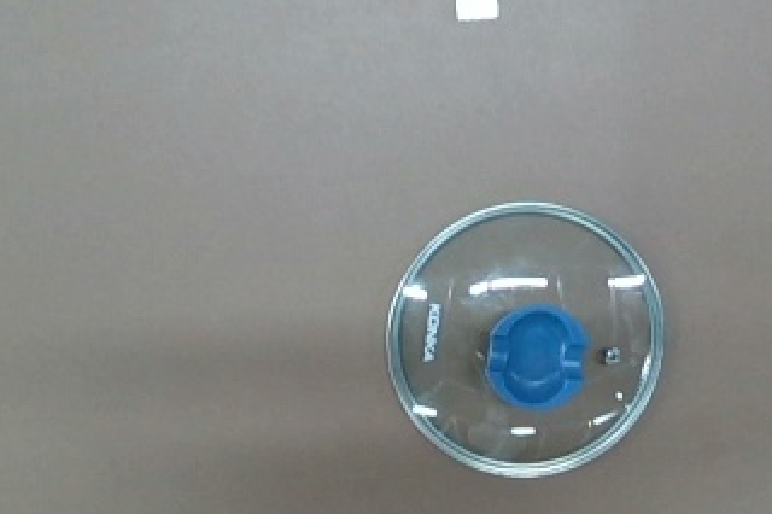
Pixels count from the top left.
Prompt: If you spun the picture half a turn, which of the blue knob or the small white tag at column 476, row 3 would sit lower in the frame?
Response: The small white tag

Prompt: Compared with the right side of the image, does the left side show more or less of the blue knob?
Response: Less

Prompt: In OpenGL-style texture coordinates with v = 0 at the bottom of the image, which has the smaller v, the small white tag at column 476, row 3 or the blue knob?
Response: The blue knob

